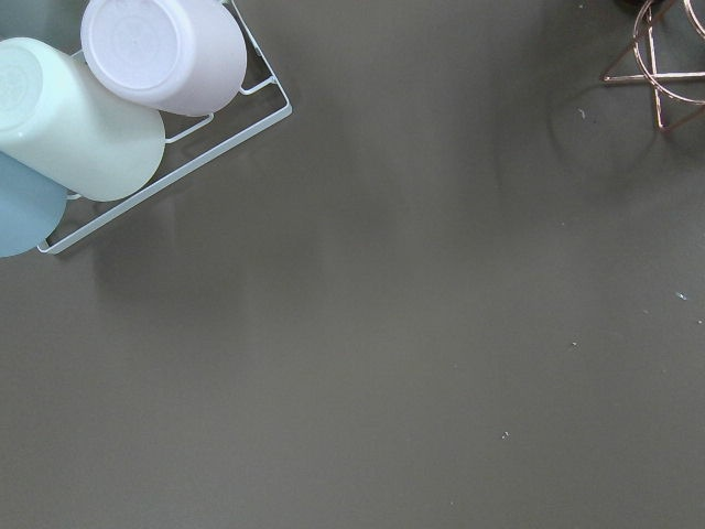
Give the depth of the spot at x=447, y=351 relative to the camera. (Unit: inches)

15.3

If I'm looking through this camera, how far away is the spot at x=369, y=468 (inches)?

15.2

What's the camera depth reading for the spot at x=74, y=316 (inches)?

16.1

